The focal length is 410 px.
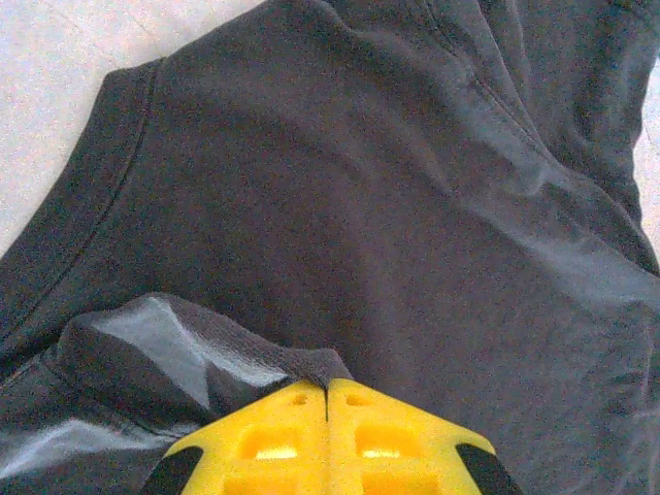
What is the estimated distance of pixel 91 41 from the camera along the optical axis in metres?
0.182

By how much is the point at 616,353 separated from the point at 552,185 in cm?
15.1

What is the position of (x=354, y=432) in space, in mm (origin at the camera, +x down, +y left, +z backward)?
(31, -5, -67)

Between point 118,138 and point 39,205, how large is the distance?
0.152 ft

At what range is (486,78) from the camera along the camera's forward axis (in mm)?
246

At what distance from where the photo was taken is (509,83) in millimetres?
249

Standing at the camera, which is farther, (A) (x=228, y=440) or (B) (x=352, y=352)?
(B) (x=352, y=352)

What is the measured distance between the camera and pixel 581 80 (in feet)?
0.884

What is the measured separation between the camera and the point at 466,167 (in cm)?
25.0

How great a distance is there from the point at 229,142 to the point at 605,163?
26.2 centimetres

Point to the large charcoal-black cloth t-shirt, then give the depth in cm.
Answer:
[340,205], 22.7 cm

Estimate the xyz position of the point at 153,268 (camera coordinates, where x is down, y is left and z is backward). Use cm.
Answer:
(1.0, 8.5, -20.1)

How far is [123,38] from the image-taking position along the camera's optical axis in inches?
7.29

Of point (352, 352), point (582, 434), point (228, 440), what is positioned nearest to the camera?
point (228, 440)

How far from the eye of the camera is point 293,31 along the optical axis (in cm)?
20.7

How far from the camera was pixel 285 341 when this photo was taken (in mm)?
227

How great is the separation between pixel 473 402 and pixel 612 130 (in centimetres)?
21.5

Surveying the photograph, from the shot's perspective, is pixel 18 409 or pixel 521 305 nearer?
pixel 18 409
